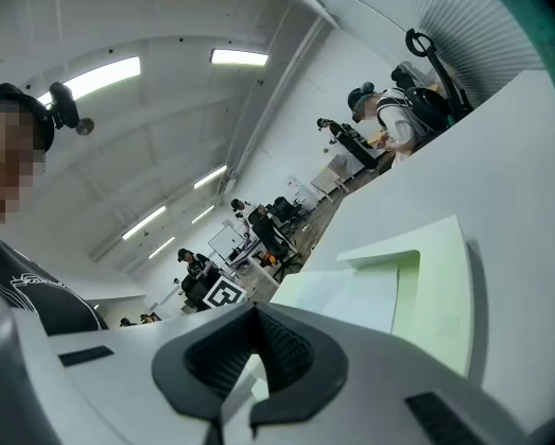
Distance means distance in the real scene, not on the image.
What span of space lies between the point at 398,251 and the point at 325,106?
4.258 metres

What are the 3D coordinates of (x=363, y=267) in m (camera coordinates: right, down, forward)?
(0.196, 0.099, 0.340)

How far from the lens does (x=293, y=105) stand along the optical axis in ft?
11.998

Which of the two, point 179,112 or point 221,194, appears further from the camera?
point 221,194

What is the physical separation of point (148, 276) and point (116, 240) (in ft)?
6.526

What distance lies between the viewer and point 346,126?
10.368 ft

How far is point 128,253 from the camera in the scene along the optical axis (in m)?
4.135

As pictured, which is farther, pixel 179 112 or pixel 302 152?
pixel 302 152

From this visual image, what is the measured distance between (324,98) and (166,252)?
6.762 meters

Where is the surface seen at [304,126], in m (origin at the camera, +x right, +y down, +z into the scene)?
(0.737, -2.504, 3.886)

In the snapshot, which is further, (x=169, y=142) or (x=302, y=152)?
(x=302, y=152)

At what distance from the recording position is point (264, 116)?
3.757m

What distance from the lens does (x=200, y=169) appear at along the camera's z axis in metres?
4.952

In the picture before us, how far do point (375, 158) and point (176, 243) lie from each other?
21.612 ft

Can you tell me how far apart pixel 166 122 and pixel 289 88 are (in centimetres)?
305.5

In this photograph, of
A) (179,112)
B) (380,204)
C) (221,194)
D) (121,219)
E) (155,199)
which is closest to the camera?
(380,204)

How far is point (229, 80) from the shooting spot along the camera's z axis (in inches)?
117.60

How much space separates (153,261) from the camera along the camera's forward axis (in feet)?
15.485

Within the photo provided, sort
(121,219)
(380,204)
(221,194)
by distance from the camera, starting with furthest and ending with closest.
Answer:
1. (221,194)
2. (121,219)
3. (380,204)

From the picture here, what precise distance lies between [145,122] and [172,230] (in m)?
4.049

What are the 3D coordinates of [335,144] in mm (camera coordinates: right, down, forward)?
(1492, -1935, 3760)

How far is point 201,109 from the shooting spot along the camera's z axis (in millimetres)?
3146

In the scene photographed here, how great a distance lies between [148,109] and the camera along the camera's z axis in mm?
2042
